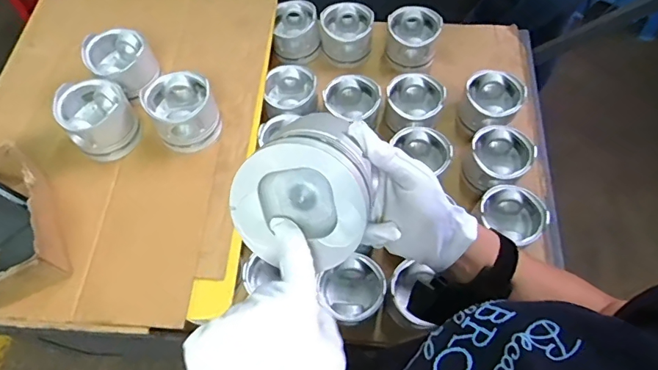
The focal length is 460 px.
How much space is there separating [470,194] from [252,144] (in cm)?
39.0

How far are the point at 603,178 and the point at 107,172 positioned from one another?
5.650 feet

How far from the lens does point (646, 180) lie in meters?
1.718

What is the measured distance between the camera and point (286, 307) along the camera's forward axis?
0.980ft

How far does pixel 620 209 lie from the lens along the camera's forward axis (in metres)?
1.760

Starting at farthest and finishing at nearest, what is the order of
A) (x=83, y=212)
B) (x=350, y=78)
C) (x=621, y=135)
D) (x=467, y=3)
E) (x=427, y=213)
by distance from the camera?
(x=621, y=135) > (x=467, y=3) > (x=350, y=78) > (x=83, y=212) > (x=427, y=213)

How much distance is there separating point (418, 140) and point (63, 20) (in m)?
0.686

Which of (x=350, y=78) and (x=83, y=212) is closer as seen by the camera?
(x=83, y=212)

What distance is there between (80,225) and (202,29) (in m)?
0.420

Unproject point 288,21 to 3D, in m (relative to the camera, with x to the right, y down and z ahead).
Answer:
(-0.083, -0.338, 0.958)

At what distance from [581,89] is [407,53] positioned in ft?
3.269

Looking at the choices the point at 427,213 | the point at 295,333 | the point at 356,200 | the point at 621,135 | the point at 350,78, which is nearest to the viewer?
the point at 295,333

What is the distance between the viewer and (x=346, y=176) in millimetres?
323

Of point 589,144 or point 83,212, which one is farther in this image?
point 589,144

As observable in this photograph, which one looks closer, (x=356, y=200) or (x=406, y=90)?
(x=356, y=200)

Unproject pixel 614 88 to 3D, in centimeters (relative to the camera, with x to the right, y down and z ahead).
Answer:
(97.0, -32.8, 157.8)

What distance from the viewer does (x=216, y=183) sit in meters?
0.720

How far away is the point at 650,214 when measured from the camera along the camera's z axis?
1.734 m

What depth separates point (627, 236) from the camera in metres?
1.708

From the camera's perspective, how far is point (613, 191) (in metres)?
1.758

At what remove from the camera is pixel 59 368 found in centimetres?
140.3

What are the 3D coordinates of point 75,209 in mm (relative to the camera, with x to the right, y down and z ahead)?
(-391, 38, 714)

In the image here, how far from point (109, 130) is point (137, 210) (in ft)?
0.425
